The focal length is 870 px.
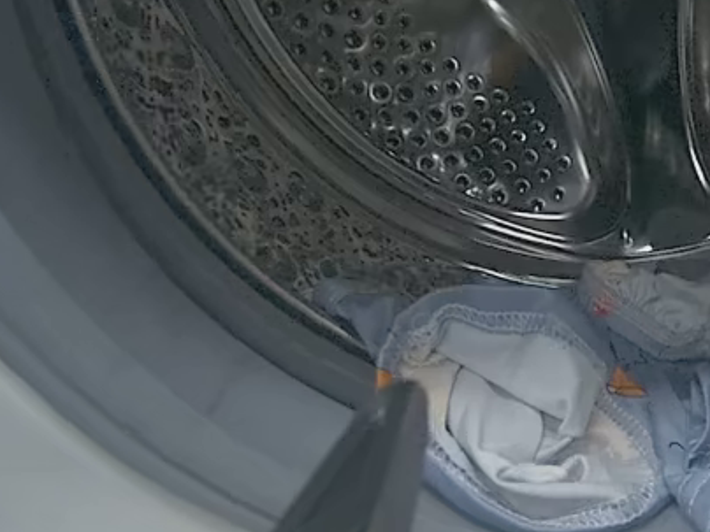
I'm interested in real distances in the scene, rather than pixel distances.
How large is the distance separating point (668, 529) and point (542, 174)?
0.341 metres

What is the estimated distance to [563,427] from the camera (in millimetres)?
280

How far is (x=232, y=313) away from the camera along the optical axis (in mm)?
289

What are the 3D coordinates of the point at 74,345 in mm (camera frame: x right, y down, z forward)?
(-66, 20, 238)

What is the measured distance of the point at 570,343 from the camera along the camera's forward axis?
29.3 centimetres

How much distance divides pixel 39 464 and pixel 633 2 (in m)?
0.387

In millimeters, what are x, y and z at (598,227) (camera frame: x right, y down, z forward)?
(159, -26, 567)

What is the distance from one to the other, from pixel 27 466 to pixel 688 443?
0.192 metres

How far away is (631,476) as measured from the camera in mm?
267

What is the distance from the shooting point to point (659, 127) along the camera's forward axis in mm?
521

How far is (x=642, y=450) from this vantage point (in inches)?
10.80

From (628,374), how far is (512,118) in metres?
0.285

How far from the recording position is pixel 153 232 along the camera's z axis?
27.8cm

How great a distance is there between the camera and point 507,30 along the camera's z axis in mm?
526

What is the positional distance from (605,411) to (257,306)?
120mm

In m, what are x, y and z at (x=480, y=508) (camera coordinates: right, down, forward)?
(0.037, 0.075, 0.264)

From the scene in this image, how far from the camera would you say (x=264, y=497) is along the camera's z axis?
0.834 ft
